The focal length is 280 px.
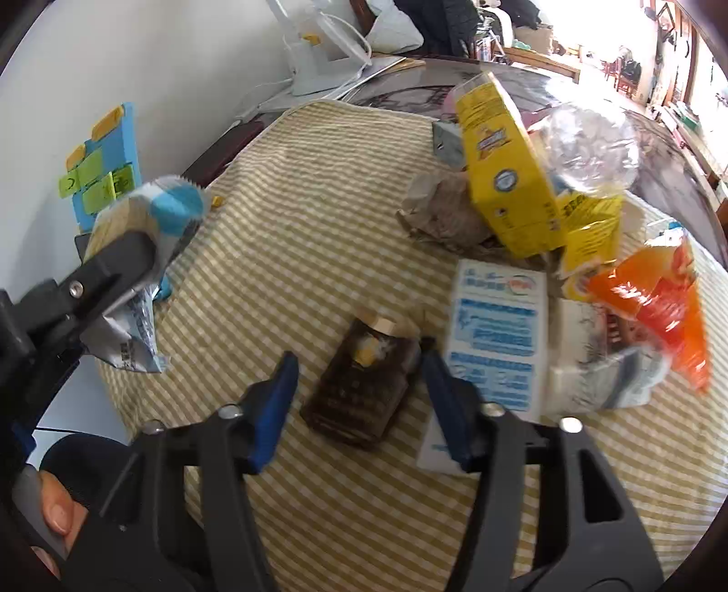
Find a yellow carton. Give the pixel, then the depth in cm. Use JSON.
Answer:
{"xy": [505, 169], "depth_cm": 10.7}

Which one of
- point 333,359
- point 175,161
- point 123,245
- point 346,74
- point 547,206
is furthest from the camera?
point 346,74

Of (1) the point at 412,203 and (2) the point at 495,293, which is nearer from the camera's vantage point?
(2) the point at 495,293

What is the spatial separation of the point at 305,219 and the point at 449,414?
0.202 m

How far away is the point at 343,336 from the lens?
0.176 meters

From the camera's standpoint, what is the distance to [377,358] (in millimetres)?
150

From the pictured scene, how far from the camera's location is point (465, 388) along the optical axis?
0.286 feet

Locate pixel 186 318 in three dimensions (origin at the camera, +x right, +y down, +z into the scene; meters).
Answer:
(-0.151, 0.027, 0.204)

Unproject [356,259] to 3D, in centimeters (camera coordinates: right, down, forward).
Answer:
(-0.6, -2.0, 20.6)

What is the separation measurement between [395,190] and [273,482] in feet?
0.798

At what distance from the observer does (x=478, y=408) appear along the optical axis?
76 millimetres

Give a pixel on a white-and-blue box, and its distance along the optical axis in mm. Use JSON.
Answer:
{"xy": [496, 337], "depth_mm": 120}

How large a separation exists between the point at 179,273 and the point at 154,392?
12.0 centimetres

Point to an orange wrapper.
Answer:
(655,296)

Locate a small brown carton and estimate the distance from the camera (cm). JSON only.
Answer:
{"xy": [360, 387], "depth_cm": 14.4}

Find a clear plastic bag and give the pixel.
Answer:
[592,146]

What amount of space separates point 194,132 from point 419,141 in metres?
0.395

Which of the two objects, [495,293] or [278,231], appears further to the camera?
[278,231]

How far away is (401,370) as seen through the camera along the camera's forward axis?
146 millimetres

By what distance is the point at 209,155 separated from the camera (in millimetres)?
362

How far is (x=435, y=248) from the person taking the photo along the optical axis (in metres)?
0.199

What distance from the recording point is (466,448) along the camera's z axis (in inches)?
2.54
